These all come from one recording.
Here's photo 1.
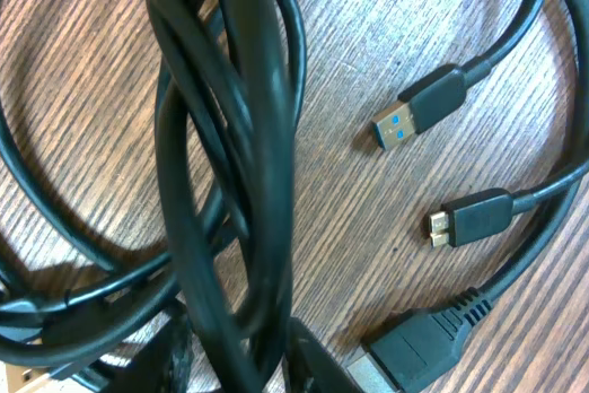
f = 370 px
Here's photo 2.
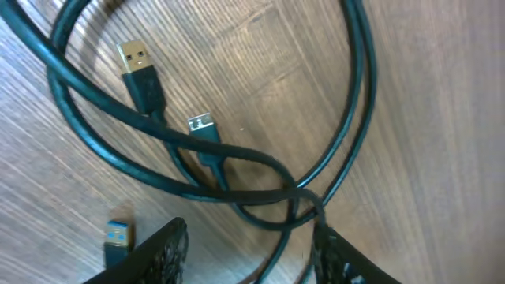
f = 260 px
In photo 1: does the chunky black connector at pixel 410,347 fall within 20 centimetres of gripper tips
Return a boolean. true
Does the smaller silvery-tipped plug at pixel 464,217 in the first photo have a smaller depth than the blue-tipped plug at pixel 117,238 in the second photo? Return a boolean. true
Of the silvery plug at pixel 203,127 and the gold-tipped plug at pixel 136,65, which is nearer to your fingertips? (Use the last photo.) the silvery plug
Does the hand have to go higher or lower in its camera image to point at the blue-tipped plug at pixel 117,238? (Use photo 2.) down
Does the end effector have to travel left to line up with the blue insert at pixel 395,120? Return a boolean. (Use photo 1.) false
